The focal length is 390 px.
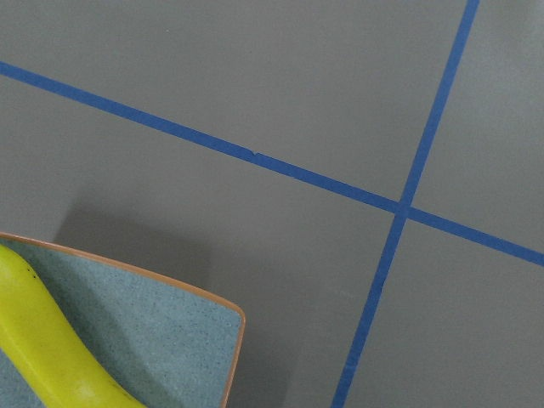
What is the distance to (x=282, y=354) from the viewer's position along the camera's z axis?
32.6cm

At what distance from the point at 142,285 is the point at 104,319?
0.129ft

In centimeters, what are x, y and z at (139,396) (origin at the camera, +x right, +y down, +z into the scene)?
(-9.4, 13.5, 27.9)

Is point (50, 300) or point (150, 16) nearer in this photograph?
point (50, 300)

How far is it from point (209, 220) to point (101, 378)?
13.6 centimetres

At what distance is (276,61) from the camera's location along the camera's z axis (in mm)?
333

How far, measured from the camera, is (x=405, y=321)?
0.331 meters

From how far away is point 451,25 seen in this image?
0.339m

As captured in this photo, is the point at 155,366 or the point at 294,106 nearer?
the point at 155,366

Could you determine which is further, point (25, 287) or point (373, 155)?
point (373, 155)

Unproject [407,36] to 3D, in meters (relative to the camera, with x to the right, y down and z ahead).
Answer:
(0.116, -0.145, 0.338)

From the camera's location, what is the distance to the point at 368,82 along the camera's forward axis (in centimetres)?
33.5

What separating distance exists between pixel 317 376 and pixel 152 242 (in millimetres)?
176

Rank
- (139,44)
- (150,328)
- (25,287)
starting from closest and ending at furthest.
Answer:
1. (25,287)
2. (150,328)
3. (139,44)

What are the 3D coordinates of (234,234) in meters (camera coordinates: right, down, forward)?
(-0.031, 0.024, 0.328)

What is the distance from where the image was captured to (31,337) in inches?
9.57

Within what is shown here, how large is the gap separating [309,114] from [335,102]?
0.024 meters

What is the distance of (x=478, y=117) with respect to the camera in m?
0.338

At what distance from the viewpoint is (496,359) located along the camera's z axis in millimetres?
333

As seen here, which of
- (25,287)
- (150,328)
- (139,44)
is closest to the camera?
(25,287)

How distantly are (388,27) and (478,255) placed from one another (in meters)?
0.209

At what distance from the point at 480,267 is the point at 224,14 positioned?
0.305m

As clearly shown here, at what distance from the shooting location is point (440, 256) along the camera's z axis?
33.4 cm
